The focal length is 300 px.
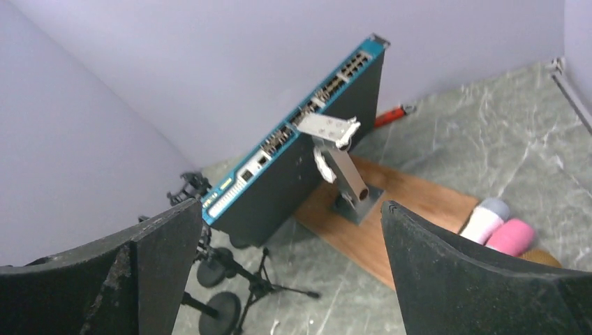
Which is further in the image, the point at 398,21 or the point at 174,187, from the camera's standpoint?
the point at 174,187

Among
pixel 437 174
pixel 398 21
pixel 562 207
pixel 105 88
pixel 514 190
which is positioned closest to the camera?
pixel 562 207

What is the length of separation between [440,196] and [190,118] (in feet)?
2.72

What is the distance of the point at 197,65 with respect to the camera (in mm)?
877

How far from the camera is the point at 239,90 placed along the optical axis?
0.92m

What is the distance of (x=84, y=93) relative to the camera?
36.29 inches

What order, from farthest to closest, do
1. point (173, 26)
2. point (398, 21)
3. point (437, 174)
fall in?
point (173, 26), point (398, 21), point (437, 174)

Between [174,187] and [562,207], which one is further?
[174,187]

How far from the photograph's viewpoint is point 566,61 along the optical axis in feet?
2.15

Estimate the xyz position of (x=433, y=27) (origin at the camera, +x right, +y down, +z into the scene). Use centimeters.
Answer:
(29.7, -31.3, 67.9)

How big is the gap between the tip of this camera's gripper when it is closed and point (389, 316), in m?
0.45

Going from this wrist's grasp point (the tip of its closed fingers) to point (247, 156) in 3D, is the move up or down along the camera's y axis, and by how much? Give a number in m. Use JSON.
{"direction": "up", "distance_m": 0.035}

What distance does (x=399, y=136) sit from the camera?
2.504 ft

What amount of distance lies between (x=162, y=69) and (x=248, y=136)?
336 millimetres

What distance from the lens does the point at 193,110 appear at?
3.318ft

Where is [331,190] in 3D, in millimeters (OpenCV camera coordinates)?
(74, 59, 743)

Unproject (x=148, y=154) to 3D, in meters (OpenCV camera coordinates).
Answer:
(-0.541, -0.041, 1.064)

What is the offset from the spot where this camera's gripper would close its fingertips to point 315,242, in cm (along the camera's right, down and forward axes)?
(3.8, 15.3, 53.2)

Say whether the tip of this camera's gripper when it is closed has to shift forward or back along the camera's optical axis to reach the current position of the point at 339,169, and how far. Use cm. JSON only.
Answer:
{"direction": "forward", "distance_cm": 40.0}

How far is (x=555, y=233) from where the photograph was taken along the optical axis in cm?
45.9

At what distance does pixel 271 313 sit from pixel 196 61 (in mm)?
694

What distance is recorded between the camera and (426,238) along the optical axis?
9.3cm

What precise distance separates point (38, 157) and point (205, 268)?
1.728 feet

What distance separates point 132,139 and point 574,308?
1162mm

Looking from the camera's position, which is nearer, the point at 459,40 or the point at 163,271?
the point at 163,271

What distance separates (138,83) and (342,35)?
0.67m

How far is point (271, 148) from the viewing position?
0.51 meters
